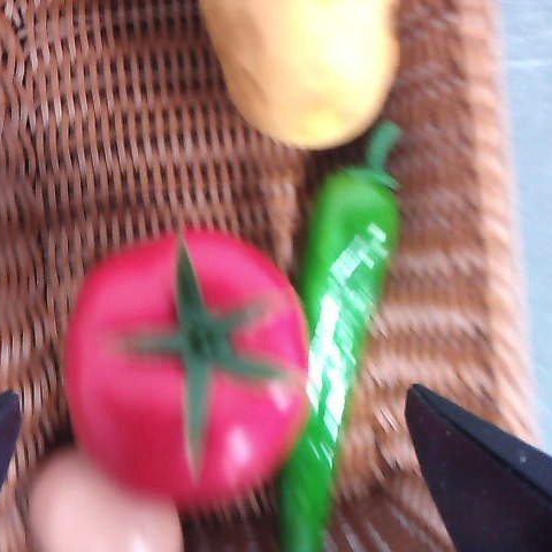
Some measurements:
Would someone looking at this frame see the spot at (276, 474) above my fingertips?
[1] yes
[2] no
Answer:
2
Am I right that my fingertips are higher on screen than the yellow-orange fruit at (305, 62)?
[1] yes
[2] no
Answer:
2
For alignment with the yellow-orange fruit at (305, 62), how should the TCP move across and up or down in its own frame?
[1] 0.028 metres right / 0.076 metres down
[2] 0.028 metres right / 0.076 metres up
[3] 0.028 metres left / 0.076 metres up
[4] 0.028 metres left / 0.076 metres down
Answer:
2
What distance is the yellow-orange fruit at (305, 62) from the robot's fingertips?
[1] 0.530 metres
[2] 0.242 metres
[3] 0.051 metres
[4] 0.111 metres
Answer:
4
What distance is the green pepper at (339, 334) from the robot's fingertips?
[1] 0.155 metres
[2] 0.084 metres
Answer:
2
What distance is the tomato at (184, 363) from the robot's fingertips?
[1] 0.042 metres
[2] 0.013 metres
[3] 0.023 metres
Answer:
3
